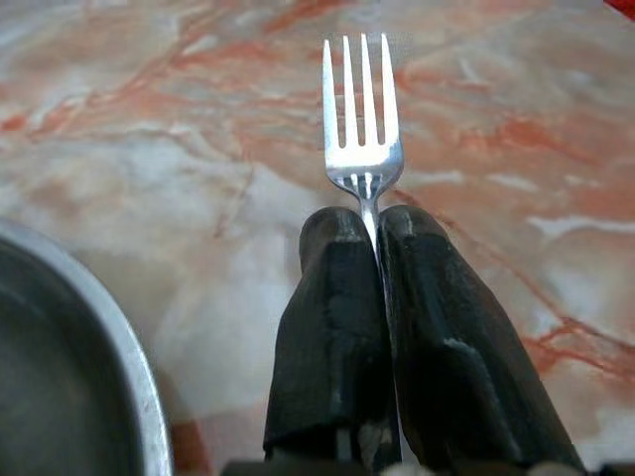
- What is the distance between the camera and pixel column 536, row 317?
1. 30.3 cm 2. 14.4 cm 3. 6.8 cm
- 2
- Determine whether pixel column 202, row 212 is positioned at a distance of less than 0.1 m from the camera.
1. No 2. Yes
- 1
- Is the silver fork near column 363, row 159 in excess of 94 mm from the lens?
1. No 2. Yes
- 2
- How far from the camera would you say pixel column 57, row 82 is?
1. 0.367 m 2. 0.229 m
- 2
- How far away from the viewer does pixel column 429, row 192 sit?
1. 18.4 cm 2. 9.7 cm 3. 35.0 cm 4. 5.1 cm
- 1
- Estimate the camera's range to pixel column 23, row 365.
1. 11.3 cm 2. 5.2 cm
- 1
